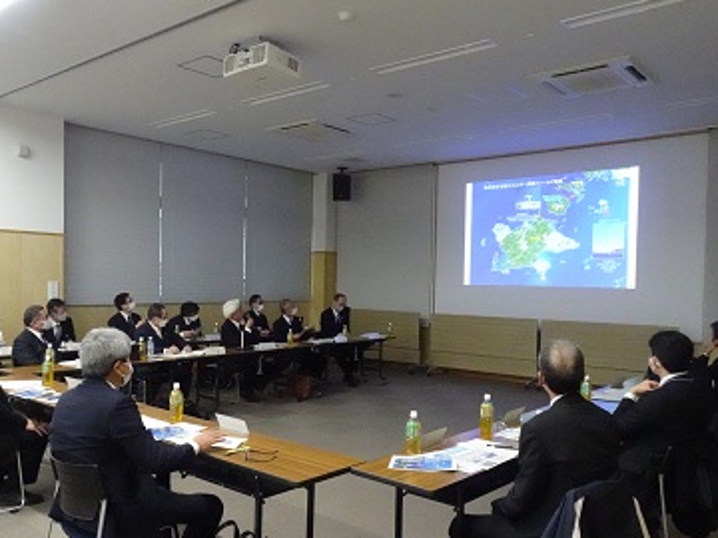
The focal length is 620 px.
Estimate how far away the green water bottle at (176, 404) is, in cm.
364.1
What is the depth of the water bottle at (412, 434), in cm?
301.5
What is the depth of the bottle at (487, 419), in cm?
327.3
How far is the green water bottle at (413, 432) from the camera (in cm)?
301.5
